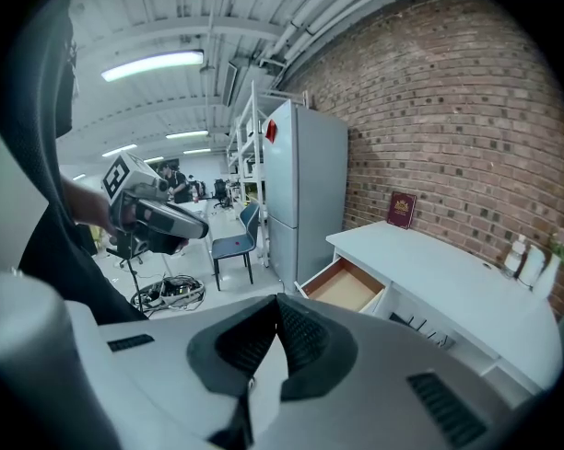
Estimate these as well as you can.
The distance between the lens and the spot at (339, 228) is 1.2 meters.
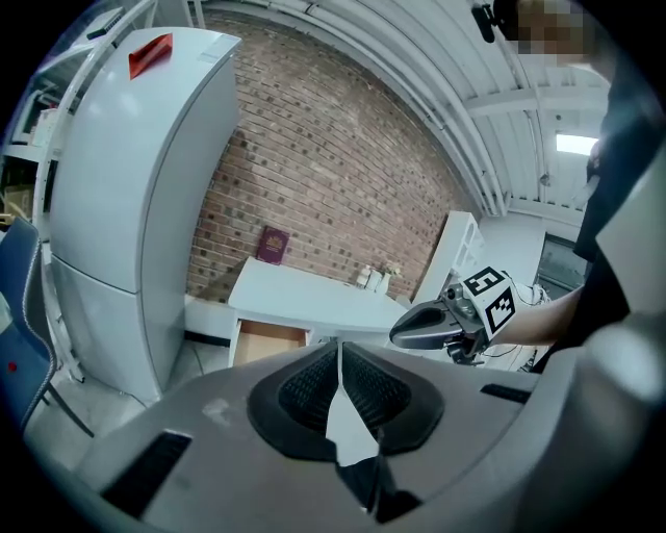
The distance between the lens and the spot at (467, 322) is 0.2 meters.
